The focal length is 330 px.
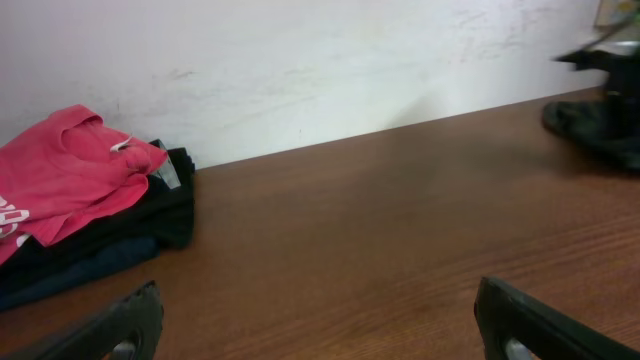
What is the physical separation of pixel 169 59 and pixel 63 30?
0.461 ft

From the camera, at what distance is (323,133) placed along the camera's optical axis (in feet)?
2.111

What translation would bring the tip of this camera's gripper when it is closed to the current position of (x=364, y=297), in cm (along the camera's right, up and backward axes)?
(4.2, -7.9, -21.7)

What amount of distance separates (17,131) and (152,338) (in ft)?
1.986

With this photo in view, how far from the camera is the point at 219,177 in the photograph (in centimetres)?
56.6

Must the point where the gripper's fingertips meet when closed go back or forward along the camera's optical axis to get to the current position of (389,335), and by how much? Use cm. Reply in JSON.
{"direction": "forward", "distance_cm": 17.8}

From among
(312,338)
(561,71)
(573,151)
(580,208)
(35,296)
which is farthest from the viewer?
(561,71)

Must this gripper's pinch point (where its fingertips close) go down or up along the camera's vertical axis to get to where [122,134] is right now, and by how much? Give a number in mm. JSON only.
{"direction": "up", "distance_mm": 99}

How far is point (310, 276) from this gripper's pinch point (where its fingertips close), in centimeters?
25.6

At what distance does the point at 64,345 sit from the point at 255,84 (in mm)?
548

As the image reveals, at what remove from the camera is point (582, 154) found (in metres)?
0.506

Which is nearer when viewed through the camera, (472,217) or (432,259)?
(432,259)

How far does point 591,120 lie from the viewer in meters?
0.576

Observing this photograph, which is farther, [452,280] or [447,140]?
[447,140]

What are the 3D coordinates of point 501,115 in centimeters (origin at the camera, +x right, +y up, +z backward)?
(38.1, 13.8, -68.4)

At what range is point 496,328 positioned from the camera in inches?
3.33

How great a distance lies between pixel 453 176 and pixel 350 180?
0.155 meters

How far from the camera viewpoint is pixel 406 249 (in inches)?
14.30

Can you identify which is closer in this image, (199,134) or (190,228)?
(190,228)

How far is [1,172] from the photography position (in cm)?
36.7

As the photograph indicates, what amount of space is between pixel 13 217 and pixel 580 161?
71.5 centimetres

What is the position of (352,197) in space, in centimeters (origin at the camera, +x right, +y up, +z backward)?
(4.4, -2.4, -46.8)

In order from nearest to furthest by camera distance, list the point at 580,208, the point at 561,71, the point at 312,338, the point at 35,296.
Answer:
the point at 312,338, the point at 35,296, the point at 580,208, the point at 561,71

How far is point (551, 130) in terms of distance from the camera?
594 mm

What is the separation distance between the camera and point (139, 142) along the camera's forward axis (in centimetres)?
46.0

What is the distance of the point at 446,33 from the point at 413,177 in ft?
1.059

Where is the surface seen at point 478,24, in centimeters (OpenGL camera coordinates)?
(30.9, 30.7, -63.3)
